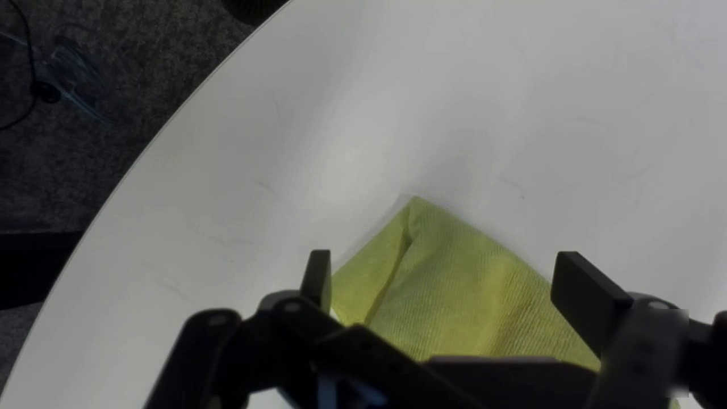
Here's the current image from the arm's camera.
the spot at (368, 195) depth - 26.0 cm
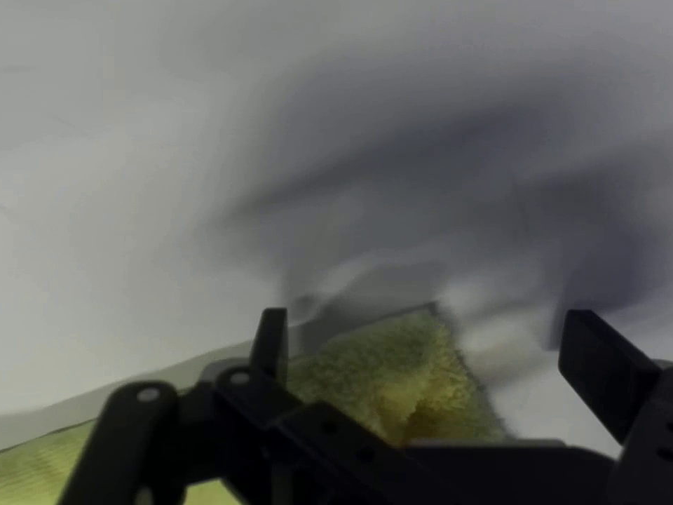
the spot at (472, 228) depth - 16.6 cm
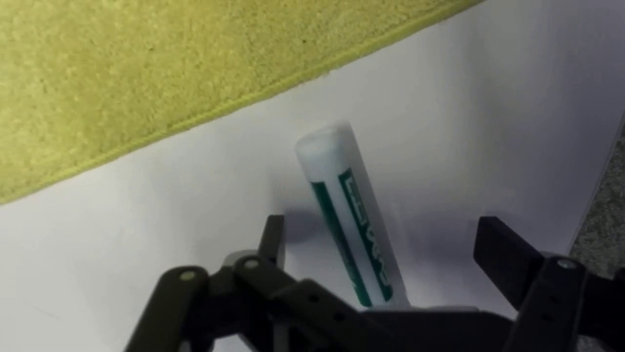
the spot at (229, 197) depth - 17.2 cm
